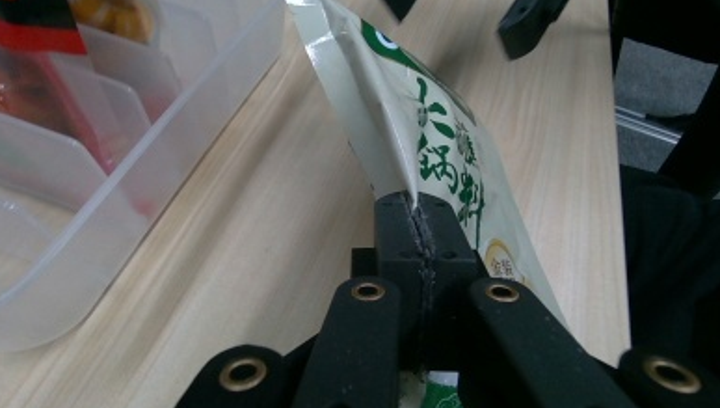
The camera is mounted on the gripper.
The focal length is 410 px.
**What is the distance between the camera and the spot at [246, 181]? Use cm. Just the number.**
20.9

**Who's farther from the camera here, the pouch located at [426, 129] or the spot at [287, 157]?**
spot at [287, 157]

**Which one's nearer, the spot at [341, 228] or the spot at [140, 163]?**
spot at [140, 163]

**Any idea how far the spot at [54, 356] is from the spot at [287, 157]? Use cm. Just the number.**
13.0

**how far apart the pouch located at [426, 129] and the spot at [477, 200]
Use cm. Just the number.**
3.7

